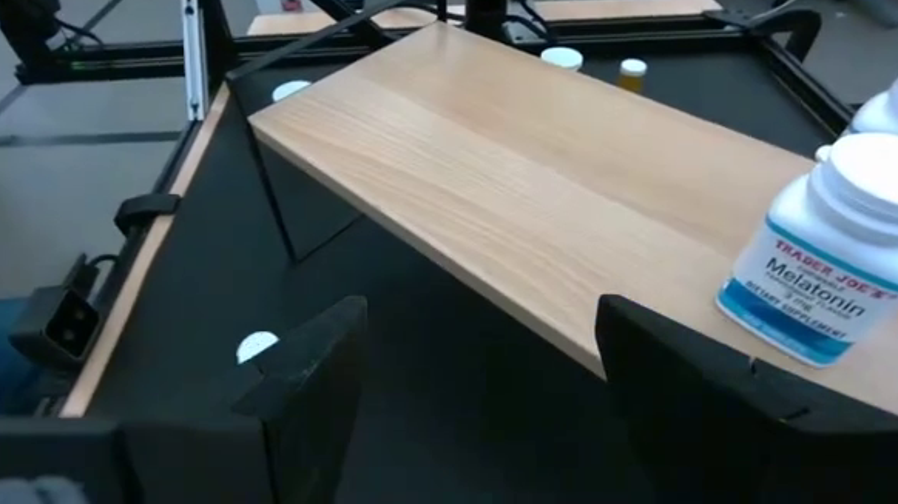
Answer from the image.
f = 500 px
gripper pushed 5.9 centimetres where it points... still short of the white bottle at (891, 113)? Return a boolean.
True
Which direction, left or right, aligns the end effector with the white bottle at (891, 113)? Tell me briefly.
Relative to my fingers, the white bottle at (891, 113) is on my right.
